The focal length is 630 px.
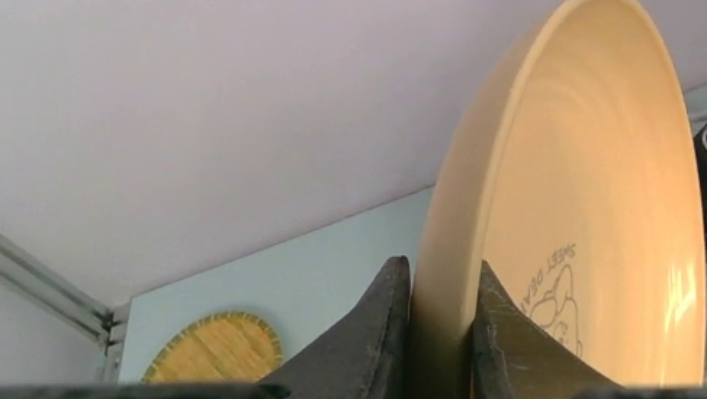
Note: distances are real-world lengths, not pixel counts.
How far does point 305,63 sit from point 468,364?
0.557 meters

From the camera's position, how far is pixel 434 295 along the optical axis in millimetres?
112

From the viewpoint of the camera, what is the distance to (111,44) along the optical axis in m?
0.603

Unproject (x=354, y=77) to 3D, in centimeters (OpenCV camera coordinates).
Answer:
(0.4, -12.5, 64.8)

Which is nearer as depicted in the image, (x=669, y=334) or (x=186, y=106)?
(x=669, y=334)

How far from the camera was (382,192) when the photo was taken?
2.531ft

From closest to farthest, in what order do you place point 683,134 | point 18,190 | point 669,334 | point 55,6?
point 683,134 < point 669,334 < point 55,6 < point 18,190

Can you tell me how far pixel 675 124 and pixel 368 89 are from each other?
46.9 cm

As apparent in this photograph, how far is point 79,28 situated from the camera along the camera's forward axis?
0.590 meters

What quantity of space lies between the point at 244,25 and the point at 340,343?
1.788 feet

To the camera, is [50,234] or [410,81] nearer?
[410,81]

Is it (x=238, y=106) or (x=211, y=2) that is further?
(x=238, y=106)

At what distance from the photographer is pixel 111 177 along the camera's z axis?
717 millimetres

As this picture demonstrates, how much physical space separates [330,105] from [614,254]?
19.02 inches

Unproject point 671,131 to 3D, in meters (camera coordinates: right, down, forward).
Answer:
(0.115, -0.025, 0.212)

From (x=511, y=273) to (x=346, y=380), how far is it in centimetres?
11.3

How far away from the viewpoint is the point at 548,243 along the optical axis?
0.194 m

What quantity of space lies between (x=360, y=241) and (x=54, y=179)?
0.335 m

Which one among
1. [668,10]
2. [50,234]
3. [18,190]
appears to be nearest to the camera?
[668,10]

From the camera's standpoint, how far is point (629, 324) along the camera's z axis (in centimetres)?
22.8

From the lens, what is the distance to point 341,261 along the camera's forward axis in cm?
75.1

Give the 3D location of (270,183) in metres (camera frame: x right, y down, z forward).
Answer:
(-0.092, -0.018, 0.744)

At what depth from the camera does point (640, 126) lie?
0.207m
